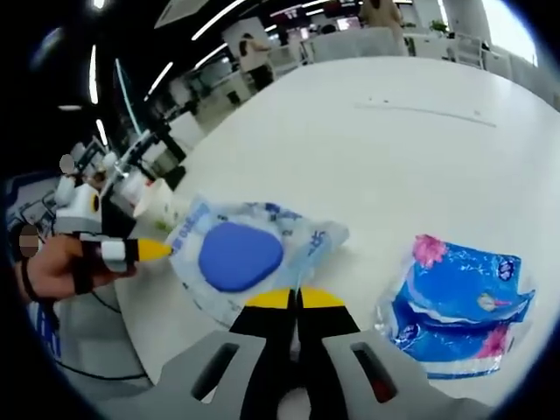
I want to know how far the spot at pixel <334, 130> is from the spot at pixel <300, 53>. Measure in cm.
About 297.7 cm.
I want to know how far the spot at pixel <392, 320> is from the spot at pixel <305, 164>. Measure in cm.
About 20.7 cm.
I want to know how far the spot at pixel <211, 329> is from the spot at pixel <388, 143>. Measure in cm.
About 30.0 cm.
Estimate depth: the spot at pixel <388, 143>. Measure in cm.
It's 21.0 cm away.
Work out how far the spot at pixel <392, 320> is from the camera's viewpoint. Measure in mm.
Roughly 87 mm.
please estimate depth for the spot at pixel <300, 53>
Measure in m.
The depth is 2.204 m.
